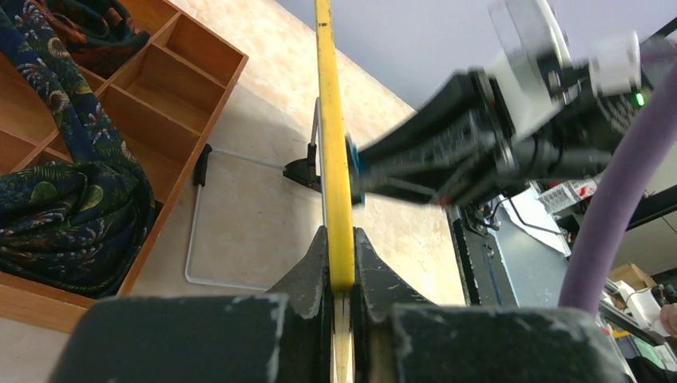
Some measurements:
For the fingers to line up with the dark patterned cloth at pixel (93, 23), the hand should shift 21.8 cm to the left.
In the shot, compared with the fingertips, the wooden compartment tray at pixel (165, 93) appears higher.
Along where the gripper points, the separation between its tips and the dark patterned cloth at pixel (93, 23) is 21.9 cm.
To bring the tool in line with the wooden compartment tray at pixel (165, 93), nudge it left.
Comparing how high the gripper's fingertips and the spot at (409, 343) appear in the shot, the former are higher.
